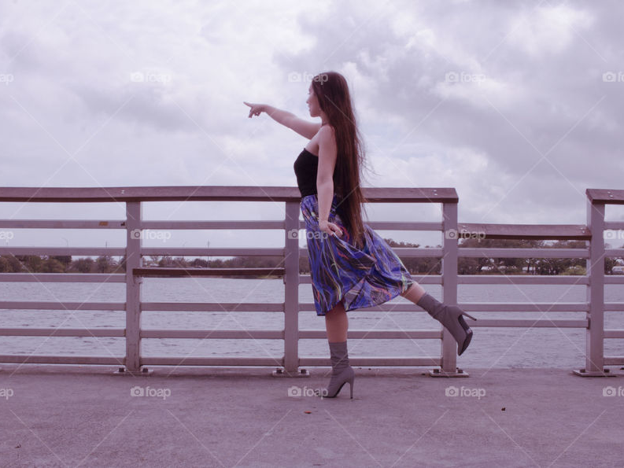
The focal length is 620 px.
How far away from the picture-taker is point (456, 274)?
4.17 metres

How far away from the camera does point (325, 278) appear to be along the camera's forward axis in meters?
3.41

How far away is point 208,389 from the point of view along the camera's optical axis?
3.53 meters

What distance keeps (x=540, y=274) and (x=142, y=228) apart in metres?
2.87

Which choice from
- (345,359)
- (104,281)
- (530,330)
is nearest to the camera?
(345,359)

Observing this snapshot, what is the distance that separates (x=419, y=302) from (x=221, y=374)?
1.47m

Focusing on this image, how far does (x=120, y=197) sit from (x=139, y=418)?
5.73 feet

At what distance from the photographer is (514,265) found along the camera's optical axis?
4.54 m

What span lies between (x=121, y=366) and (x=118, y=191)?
3.91 feet

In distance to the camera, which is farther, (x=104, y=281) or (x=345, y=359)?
(x=104, y=281)

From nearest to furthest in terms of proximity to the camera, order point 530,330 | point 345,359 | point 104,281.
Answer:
point 345,359
point 104,281
point 530,330

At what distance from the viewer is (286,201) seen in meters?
4.11

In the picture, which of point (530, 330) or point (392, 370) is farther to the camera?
point (530, 330)

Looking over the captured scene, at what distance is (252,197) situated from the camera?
13.3 ft

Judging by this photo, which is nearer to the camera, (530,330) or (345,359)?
(345,359)

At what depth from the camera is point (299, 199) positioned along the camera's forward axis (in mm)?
4074

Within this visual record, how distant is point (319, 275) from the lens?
11.3 ft

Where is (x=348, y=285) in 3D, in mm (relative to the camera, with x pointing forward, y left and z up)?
(3350, -200, -278)

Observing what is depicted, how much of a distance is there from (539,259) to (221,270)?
229 centimetres

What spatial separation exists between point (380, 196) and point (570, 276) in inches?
58.3

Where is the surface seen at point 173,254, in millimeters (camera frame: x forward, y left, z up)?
(3981, 902, -133)

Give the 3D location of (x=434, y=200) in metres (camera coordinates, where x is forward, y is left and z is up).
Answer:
(4.12, -0.81, 0.22)

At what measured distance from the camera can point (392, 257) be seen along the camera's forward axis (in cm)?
348
